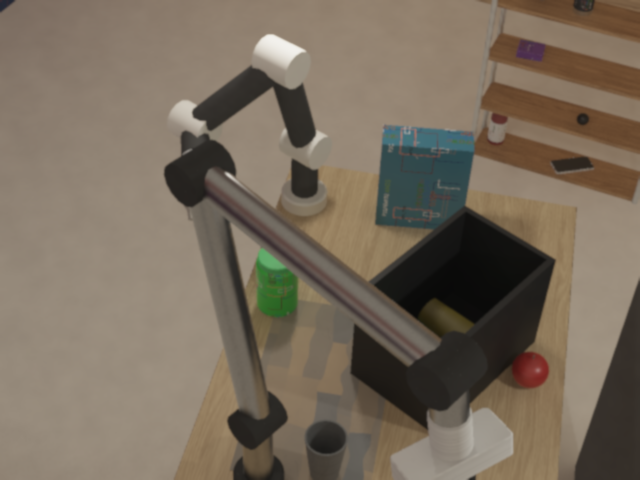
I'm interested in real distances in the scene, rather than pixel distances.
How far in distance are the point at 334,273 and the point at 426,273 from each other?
0.704 m

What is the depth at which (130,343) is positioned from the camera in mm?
3196

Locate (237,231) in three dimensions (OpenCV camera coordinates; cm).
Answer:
(-27.4, -2.8, 355.6)

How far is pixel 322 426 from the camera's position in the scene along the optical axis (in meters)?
1.759

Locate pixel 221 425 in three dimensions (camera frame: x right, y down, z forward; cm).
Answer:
(-17.1, 32.3, 186.2)

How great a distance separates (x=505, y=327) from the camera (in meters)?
1.843

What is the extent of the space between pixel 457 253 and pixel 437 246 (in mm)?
100

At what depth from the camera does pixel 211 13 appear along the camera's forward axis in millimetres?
4500

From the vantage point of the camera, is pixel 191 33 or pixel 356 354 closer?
pixel 356 354

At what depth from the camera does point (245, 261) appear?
345.6 cm

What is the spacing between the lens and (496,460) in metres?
1.315

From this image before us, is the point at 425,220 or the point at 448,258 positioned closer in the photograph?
the point at 448,258

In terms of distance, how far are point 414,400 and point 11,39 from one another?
3.048 metres

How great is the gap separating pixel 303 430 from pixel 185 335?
141.9 cm

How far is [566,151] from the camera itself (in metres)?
3.885

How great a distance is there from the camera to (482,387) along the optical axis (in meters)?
1.916

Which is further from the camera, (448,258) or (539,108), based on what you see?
(539,108)
